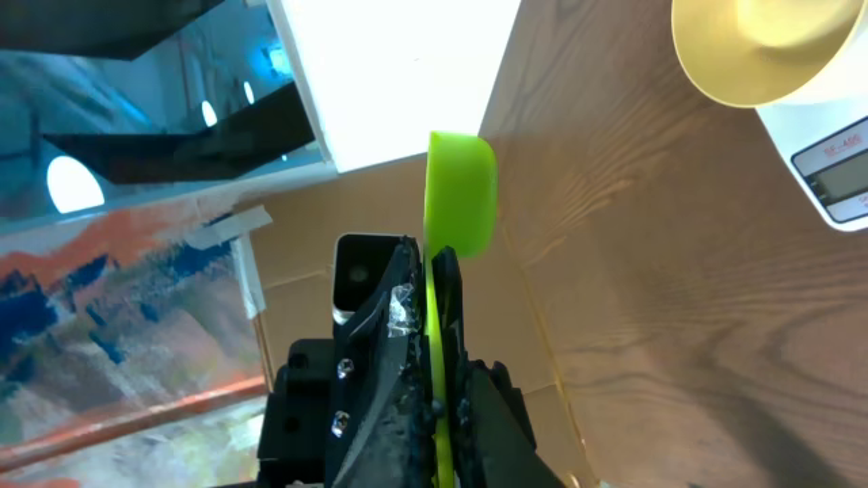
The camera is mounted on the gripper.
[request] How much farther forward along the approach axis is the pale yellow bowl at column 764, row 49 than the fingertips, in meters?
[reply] 0.241 m
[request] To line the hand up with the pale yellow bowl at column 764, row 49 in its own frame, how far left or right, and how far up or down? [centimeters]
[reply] Right: 21.7 cm; up: 6.8 cm
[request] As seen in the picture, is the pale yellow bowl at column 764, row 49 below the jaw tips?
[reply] No
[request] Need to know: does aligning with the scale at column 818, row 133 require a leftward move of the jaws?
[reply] No
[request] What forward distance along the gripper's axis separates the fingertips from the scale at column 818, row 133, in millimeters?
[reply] 220 mm
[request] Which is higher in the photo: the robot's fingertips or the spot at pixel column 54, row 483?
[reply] The robot's fingertips
